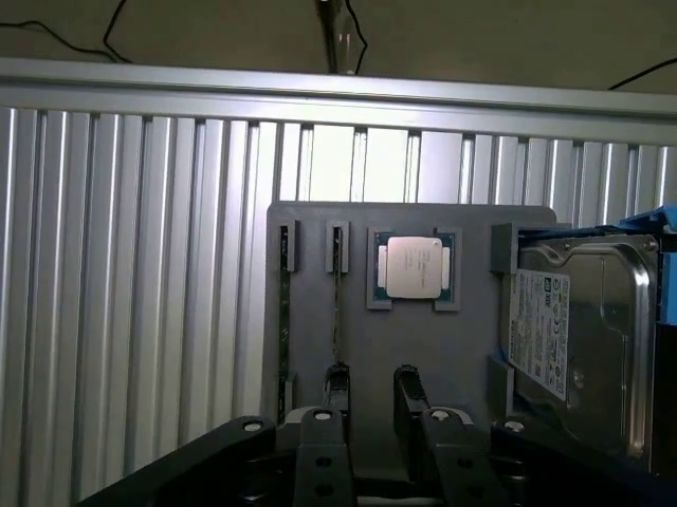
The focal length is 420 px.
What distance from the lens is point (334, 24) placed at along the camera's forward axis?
524 mm

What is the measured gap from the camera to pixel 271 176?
12.08 inches

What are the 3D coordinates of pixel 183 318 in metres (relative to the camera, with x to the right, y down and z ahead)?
(-0.115, 0.045, 0.309)

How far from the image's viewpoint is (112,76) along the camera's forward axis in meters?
0.305

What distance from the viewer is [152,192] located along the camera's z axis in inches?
12.14

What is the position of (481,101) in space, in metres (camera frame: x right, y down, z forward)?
(0.105, -0.114, 0.301)

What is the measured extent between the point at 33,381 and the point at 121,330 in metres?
0.078

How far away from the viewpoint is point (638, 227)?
6.36 inches

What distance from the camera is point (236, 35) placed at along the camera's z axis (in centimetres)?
110.4

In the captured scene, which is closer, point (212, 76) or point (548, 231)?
point (548, 231)

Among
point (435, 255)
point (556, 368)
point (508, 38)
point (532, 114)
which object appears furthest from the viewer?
point (508, 38)

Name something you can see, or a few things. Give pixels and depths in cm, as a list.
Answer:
- CPU [414, 267]: 28.3 cm
- grey tray [445, 349]: 29.7 cm
- hard drive [577, 327]: 19.0 cm

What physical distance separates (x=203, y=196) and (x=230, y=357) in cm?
12.1

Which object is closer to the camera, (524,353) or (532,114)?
(524,353)

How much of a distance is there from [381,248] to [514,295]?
0.091 metres

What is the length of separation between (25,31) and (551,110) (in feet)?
4.529

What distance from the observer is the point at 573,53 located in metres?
1.088

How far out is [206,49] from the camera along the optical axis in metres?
1.104
